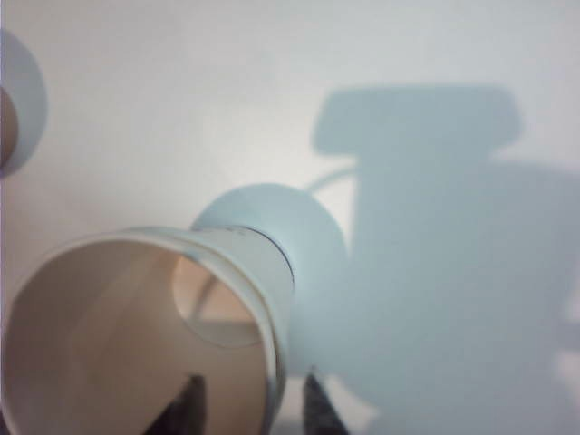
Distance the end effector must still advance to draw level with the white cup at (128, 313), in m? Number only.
0.045
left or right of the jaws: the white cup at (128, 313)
left
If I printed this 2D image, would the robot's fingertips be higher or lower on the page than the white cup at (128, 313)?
lower
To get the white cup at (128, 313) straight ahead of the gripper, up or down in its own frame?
down
